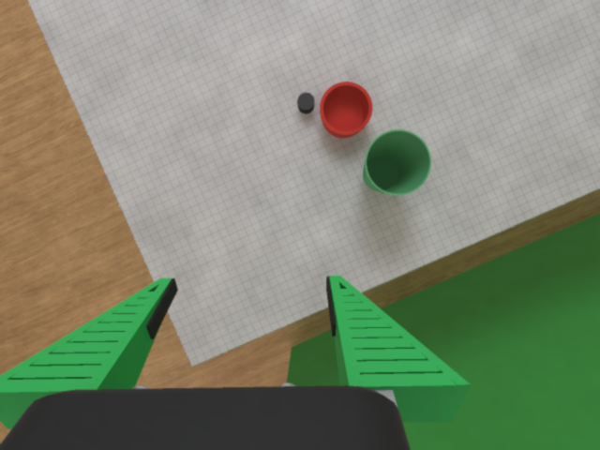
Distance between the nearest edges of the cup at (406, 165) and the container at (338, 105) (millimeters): 30
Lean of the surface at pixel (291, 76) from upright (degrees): 90
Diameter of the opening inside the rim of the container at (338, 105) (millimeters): 55
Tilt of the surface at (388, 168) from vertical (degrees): 90
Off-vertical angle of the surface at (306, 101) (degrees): 90
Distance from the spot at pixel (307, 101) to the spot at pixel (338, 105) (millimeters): 40
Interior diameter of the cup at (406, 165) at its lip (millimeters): 64
